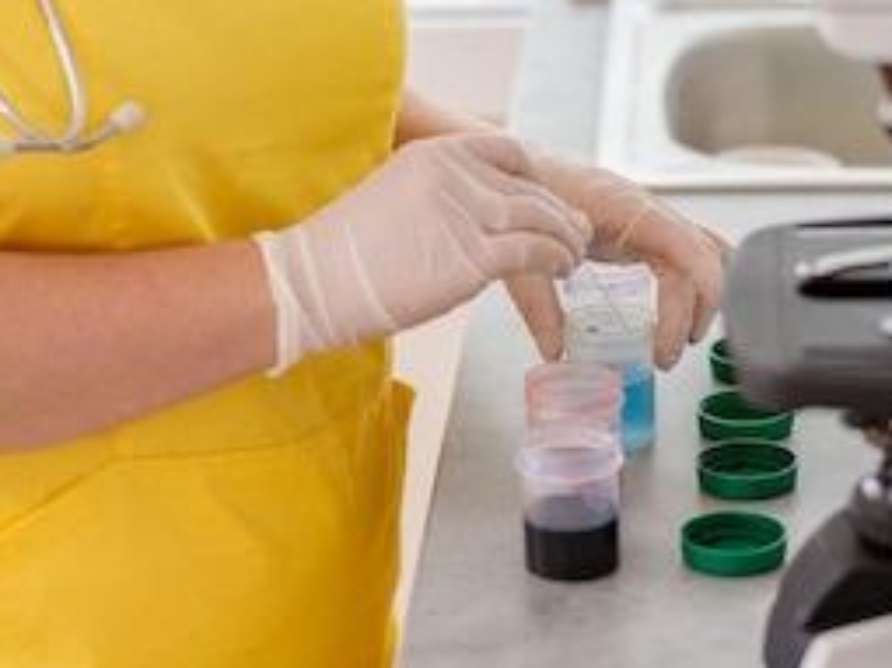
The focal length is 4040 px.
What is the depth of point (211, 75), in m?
1.931
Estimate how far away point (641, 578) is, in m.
1.954
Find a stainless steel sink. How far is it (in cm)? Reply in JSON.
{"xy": [767, 99], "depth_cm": 291.5}
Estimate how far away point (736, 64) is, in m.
2.884
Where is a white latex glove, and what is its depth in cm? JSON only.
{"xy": [418, 243], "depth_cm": 191.0}
